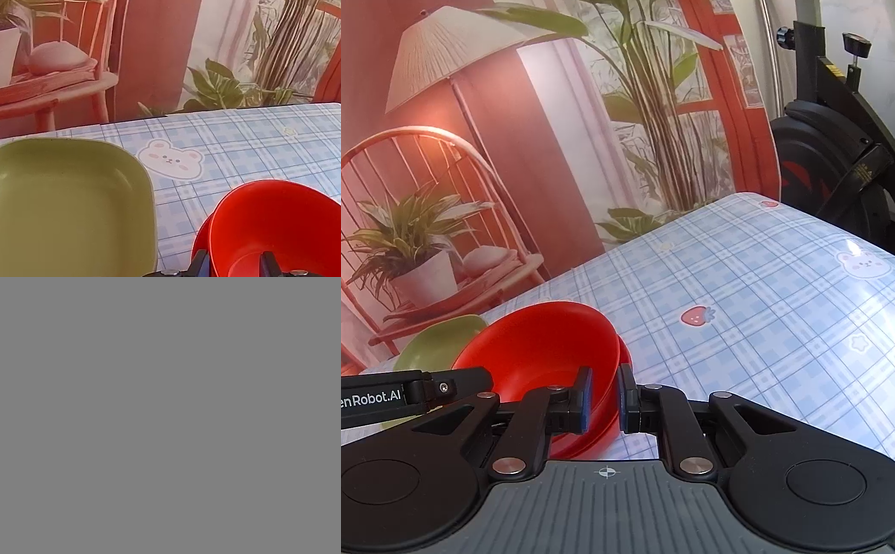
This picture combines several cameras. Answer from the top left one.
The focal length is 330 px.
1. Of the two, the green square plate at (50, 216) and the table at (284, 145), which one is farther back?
the table
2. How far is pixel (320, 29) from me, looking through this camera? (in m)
approximately 0.534 meters
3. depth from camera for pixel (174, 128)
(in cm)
approximately 37.5 centimeters
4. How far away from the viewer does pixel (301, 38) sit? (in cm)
approximately 54.6 centimeters
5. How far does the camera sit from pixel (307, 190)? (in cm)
approximately 19.4 centimeters
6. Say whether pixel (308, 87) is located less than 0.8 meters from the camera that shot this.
yes
